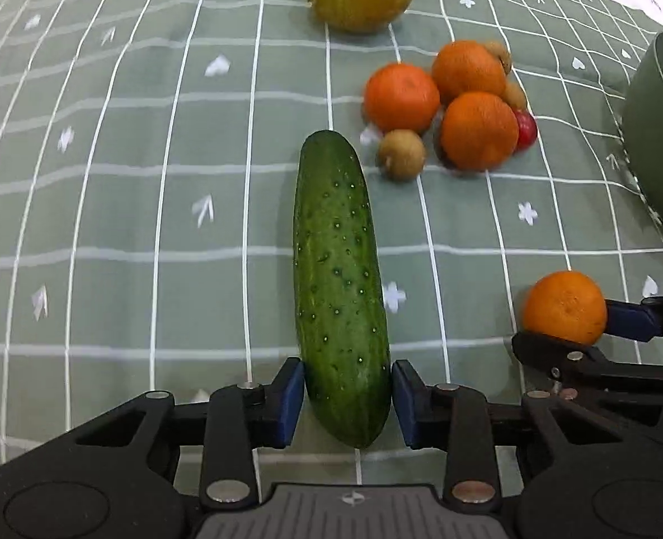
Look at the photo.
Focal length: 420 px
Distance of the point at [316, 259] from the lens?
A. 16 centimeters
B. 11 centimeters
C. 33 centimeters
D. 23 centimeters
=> A
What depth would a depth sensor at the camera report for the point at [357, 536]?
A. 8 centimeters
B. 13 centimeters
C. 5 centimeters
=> C
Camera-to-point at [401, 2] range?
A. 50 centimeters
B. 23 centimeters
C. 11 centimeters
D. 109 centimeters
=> B
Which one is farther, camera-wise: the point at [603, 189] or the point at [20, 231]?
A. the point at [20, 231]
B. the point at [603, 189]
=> B
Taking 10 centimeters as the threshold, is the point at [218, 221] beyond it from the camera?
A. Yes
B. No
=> A
